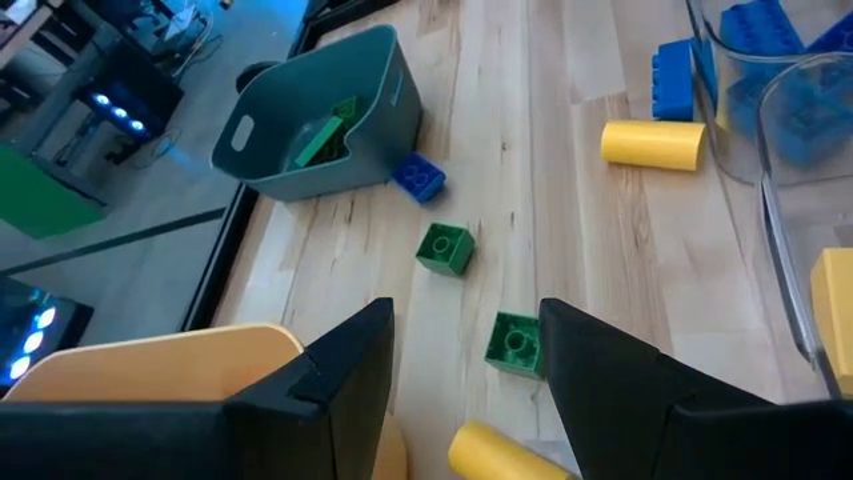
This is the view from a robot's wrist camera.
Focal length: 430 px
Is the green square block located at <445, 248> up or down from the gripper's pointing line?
To aim directly at the green square block located at <445, 248>, the end effector must shift, in its own frame, down.
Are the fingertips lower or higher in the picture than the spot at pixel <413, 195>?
In the picture, the fingertips appear lower than the spot at pixel <413, 195>.
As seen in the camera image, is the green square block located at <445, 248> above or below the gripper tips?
The green square block located at <445, 248> appears above the gripper tips in the camera image.
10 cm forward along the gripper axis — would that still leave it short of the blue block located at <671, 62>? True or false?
True.
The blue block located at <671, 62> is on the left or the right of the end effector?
Right, I think.
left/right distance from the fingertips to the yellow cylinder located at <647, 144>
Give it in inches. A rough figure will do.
Estimate: 5 in to the right.
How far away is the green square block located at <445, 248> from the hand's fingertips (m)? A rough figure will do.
The green square block located at <445, 248> is 0.21 m away.
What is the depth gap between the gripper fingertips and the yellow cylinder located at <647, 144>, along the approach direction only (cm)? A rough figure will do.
19 cm in the pointing direction.
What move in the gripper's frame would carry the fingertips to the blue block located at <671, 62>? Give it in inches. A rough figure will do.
In the gripper frame, the offset from the fingertips to the blue block located at <671, 62> is 6 in to the right, 3 in up and 9 in forward.
